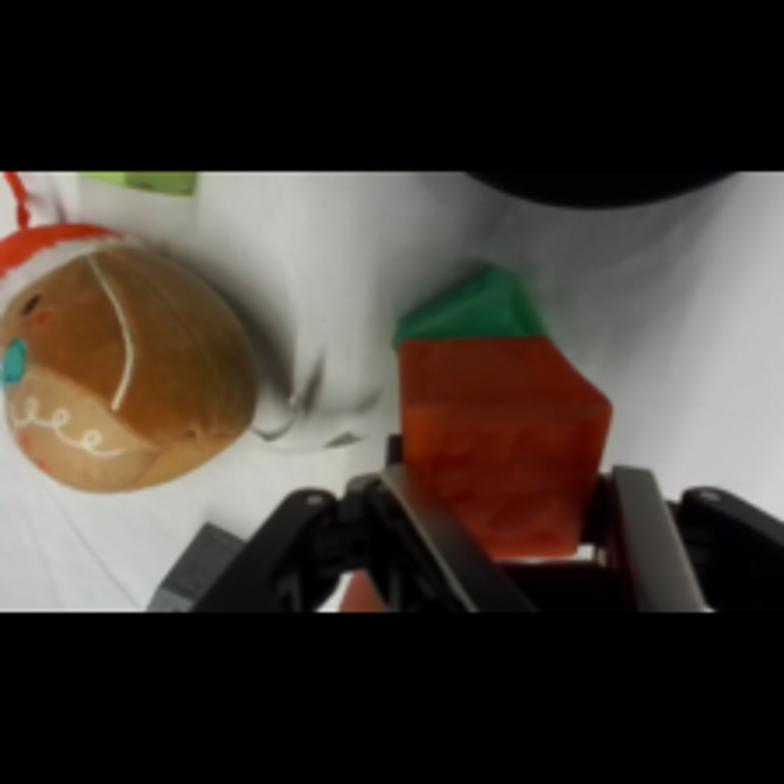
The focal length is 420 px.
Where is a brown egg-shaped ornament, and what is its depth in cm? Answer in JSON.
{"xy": [120, 372], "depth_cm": 13.9}
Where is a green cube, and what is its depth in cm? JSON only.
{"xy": [474, 309], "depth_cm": 15.6}
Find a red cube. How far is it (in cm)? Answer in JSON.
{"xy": [505, 442], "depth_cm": 11.3}
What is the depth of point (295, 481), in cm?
24.3
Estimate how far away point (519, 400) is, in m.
0.114
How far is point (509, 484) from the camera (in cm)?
11.8
